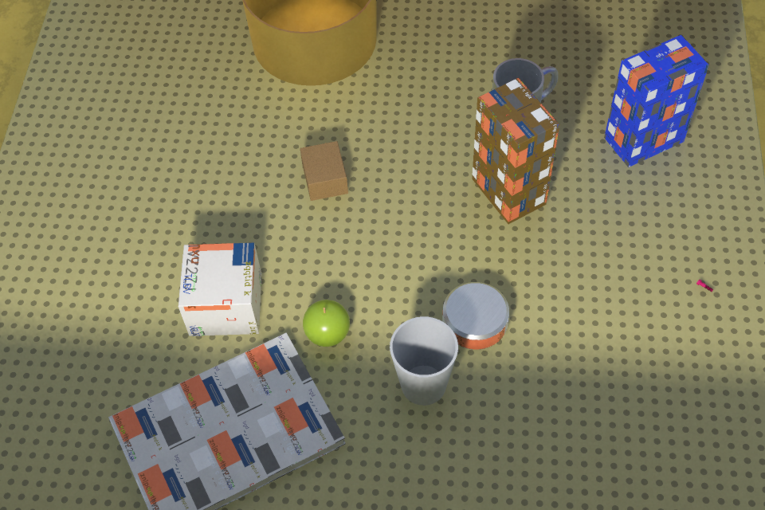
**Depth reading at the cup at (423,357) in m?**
1.38 m.

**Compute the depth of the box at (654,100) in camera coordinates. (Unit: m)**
Roughly 1.44 m.

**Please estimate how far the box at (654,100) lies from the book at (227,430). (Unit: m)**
Close to 0.70 m.

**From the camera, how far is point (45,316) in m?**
The depth is 1.45 m.

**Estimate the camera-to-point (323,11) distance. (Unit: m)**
Its depth is about 1.73 m.

